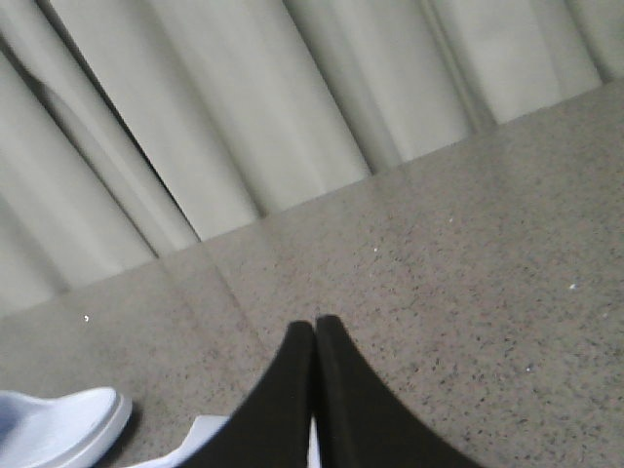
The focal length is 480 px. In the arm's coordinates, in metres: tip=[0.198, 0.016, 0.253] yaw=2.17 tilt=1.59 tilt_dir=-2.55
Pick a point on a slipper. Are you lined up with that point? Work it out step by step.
Slipper: pixel (68, 431)
Going straight down, the gripper lands: below the picture
Error right in the picture ~ -0.248 m
Error up in the picture ~ 0.186 m
Picture right, in the arm's axes = (cos(yaw), sin(yaw)) = (cos(2.17), sin(2.17)) = (-0.564, 0.826)
Picture up, in the arm's axes = (-sin(yaw), cos(yaw)) = (-0.826, -0.564)
Move = error right * picture right + error up * picture up = -0.248 * (-0.564, 0.826) + 0.186 * (-0.826, -0.564) = (-0.014, -0.310) m
Goal = tip + move = (0.198, 0.016) + (-0.014, -0.310) = (0.184, -0.294) m
Length of the move = sqrt((-0.014)**2 + (-0.310)**2) = 0.310 m
Lined up (within 0.02 m)? 0.310 >= 0.02, so no
